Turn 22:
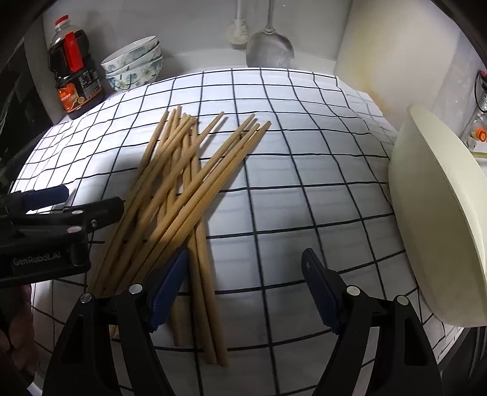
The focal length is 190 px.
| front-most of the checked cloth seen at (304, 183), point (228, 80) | the checked cloth seen at (304, 183) |
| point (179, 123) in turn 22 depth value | 0.197 m |
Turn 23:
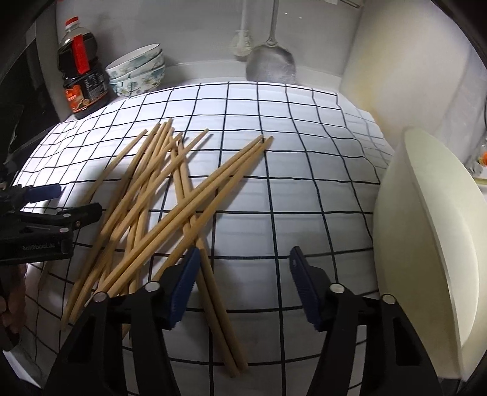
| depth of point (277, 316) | 0.111 m |
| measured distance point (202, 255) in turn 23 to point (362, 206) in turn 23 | 0.159 m |
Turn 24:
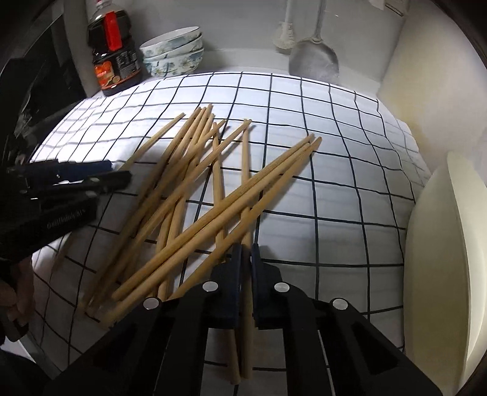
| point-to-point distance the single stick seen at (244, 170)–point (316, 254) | 0.093 m |
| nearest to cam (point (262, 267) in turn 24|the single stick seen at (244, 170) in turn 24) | point (262, 267) in turn 24 |
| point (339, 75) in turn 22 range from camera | 0.336 m |
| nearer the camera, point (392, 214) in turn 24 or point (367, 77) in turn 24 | point (392, 214) in turn 24 |
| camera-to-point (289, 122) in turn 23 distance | 0.235 m |
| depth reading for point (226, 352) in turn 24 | 0.094 m |
